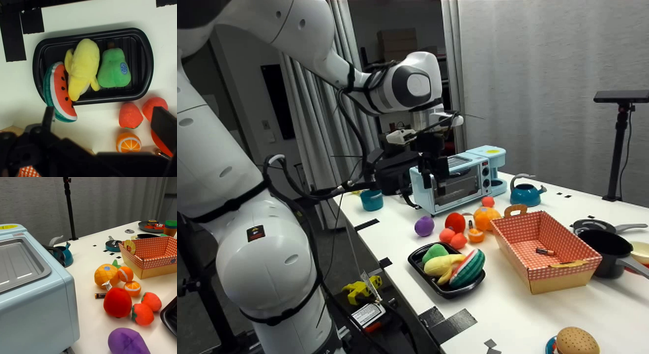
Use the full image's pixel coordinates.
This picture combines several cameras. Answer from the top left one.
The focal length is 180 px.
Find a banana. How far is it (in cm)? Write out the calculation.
Position in the image: (85, 64)
Edge pixels: (80, 41), (85, 91)
Span in the image = √((85 − 80)² + (91 − 41)²) = 50 px
Real span ≈ 10.5 cm
Depth = focal length × real span / span in the image = 180 × 10.5 / 50 = 37.8 cm
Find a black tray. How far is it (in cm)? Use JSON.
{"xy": [136, 57], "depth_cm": 39.6}
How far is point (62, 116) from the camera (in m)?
0.370
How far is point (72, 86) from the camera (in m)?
0.368
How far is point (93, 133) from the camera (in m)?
0.454
